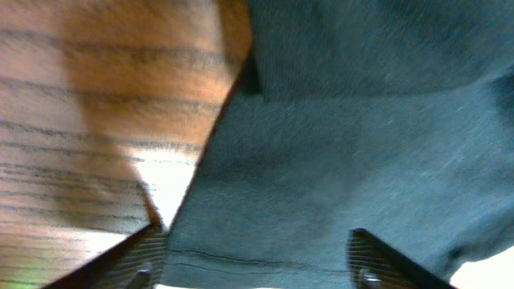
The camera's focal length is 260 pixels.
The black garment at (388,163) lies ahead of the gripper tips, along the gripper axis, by 16 millimeters.
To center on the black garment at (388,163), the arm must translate right.
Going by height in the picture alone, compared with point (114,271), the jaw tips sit higher.
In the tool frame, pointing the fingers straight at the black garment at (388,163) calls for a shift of 51 millimeters right and 22 millimeters up.
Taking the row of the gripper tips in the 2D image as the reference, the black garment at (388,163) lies above it.
